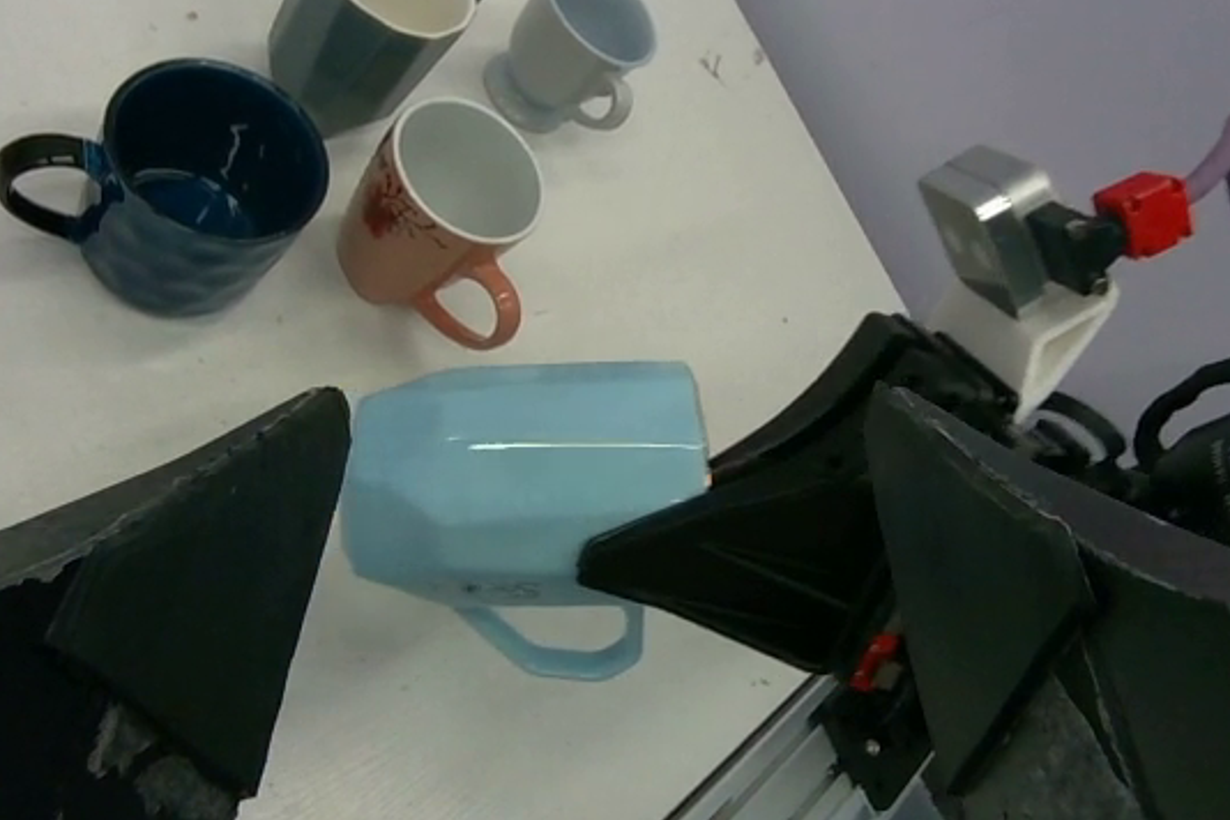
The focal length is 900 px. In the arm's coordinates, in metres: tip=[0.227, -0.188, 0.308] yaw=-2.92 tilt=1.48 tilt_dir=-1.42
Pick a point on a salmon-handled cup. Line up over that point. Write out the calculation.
Salmon-handled cup: pixel (411, 196)
Spot straight below the gripper: (157, 723)
Offset right in the picture ≈ 0.023 m
Offset up in the picture ≈ 0.202 m
Picture right, in the arm's axes = (cos(yaw), sin(yaw)) = (cos(-2.92), sin(-2.92)) = (-0.976, -0.220)
Picture up, in the arm's axes = (-sin(yaw), cos(yaw)) = (0.220, -0.976)
Move = offset right × picture right + offset up × picture up = 0.023 × (-0.976, -0.220) + 0.202 × (0.220, -0.976) = (0.022, -0.202) m
Target = tip + move = (0.227, -0.188) + (0.022, -0.202) = (0.249, -0.390) m
Length of the move = √(0.022² + (-0.202)²) = 0.203 m
Lined up before the move (within 0.02 m)? 0.203 ≥ 0.02, so no
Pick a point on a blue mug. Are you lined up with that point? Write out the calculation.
Blue mug: pixel (206, 169)
Spot straight below the gripper: (157, 723)
Offset right in the picture ≈ -0.053 m (measured parallel to the ground, though from here the point appears right of the landing spot)
Offset up in the picture ≈ 0.237 m
Picture right, in the arm's axes = (cos(yaw), sin(yaw)) = (cos(-2.92), sin(-2.92)) = (-0.976, -0.220)
Picture up, in the arm's axes = (-sin(yaw), cos(yaw)) = (0.220, -0.976)
Move = offset right × picture right + offset up × picture up = -0.053 × (-0.976, -0.220) + 0.237 × (0.220, -0.976) = (0.104, -0.220) m
Target = tip + move = (0.227, -0.188) + (0.104, -0.220) = (0.331, -0.408) m
Length of the move = √(0.104² + (-0.220)²) = 0.243 m
Lined up (within 0.02 m)? 0.243 ≥ 0.02, so no
